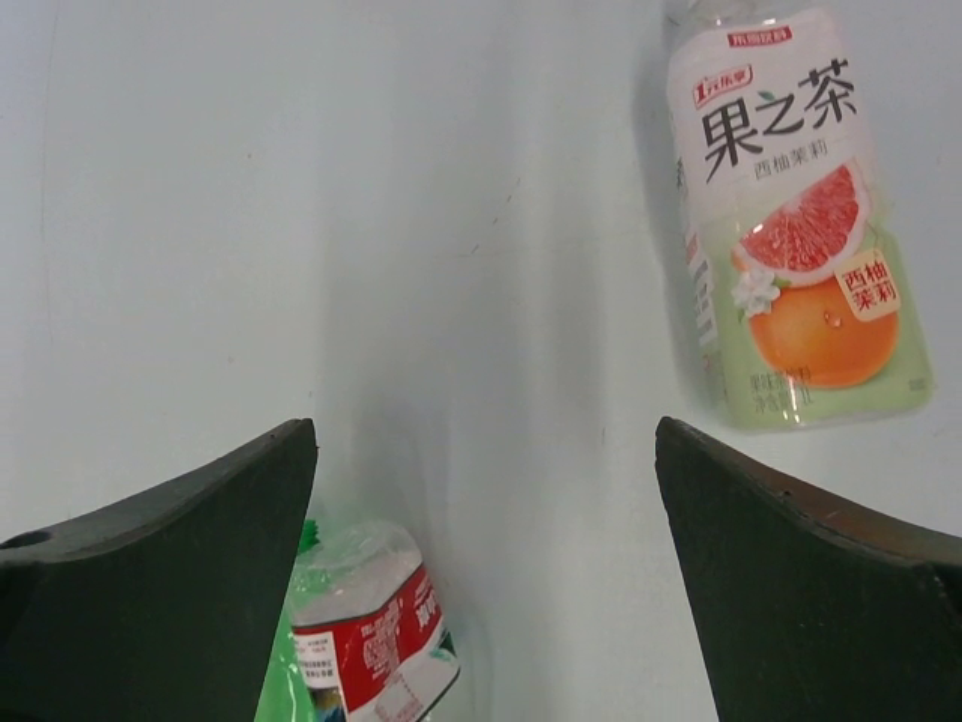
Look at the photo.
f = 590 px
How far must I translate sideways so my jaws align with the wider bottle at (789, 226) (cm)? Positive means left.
-12.0
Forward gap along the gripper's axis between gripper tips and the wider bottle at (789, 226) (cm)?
10.6
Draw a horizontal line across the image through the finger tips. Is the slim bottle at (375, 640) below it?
yes
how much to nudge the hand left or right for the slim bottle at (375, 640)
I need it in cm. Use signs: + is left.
+4.8
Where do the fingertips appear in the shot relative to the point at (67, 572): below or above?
above
